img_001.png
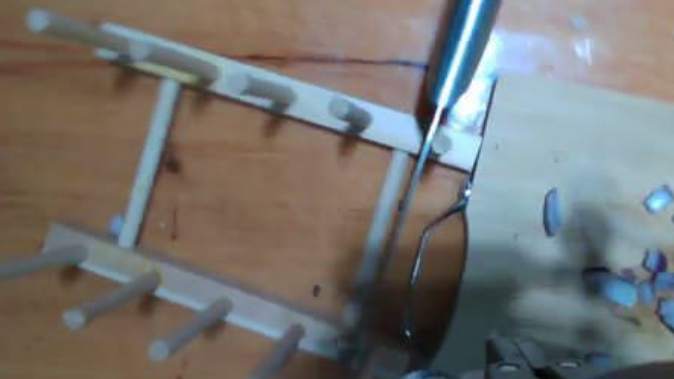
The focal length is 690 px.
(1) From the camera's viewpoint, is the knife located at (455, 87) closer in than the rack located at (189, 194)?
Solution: Yes
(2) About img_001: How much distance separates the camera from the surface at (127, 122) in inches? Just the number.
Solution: 15.9
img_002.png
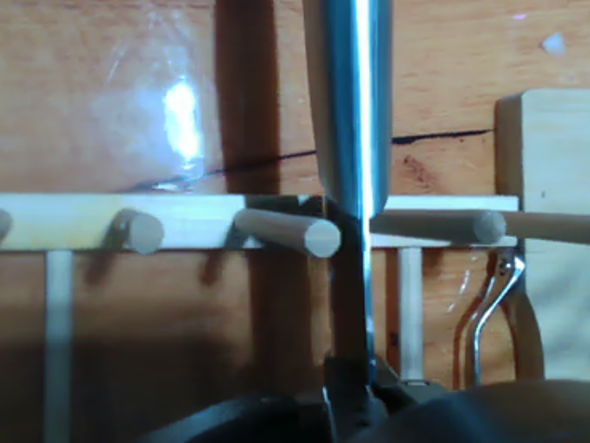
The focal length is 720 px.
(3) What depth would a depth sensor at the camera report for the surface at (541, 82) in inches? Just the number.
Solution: 12.1
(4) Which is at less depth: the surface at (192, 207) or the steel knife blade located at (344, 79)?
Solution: steel knife blade located at (344, 79)
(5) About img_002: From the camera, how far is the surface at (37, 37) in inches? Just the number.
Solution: 10.0
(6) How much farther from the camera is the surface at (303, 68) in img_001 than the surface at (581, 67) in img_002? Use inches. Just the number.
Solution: 3.1
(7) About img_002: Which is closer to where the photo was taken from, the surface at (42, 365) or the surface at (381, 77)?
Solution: surface at (381, 77)
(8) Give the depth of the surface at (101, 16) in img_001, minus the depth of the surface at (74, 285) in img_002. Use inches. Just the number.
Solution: 5.7
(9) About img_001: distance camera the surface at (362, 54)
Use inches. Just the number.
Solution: 15.1
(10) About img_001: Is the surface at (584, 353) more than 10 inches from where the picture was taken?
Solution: Yes
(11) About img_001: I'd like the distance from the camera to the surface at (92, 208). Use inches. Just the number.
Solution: 16.2
